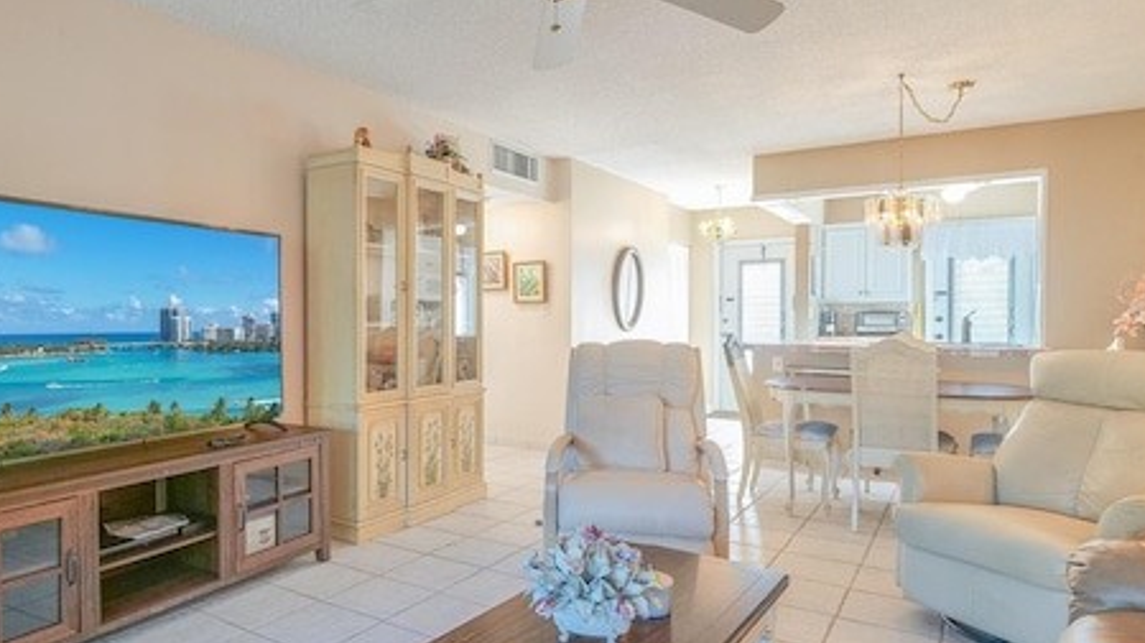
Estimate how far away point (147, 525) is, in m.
2.857
